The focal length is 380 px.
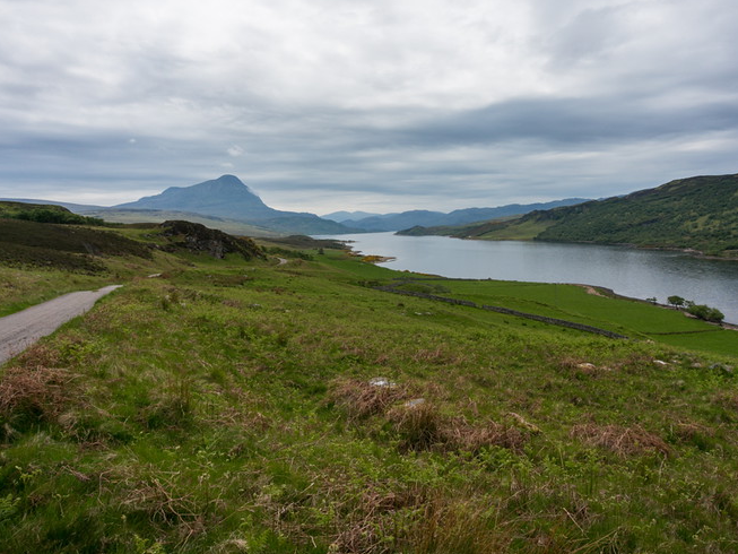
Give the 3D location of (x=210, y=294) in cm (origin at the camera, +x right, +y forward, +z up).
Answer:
(-1418, 3576, -162)

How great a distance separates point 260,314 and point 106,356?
52.0 feet

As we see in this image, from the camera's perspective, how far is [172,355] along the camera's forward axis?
14.9 meters

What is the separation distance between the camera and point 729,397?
14915 mm

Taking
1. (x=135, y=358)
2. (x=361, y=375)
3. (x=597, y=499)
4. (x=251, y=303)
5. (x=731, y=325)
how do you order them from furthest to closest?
(x=731, y=325) > (x=251, y=303) > (x=361, y=375) > (x=135, y=358) > (x=597, y=499)

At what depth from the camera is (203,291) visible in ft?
132

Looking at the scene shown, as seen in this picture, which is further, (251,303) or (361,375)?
(251,303)

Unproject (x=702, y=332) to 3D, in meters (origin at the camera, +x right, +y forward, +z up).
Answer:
(58.33, 63.61, -9.87)

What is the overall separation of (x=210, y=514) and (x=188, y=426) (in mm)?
4042

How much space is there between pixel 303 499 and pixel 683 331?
8021cm

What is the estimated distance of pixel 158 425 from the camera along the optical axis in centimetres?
934

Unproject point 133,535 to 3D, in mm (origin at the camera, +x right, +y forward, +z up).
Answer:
(-3124, 5414, -3463)

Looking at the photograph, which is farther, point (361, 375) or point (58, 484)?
point (361, 375)

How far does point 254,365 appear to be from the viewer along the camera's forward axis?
16706mm

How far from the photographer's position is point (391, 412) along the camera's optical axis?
11537 mm

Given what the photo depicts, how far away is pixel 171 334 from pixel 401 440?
12.1 m

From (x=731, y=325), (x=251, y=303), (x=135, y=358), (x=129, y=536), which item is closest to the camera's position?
(x=129, y=536)

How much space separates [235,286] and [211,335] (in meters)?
34.9

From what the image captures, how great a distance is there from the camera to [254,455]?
864 centimetres

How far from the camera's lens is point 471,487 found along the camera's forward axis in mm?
7629

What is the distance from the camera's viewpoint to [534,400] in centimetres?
1569

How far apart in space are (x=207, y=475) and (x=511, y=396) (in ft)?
42.1

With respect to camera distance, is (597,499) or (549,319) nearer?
(597,499)
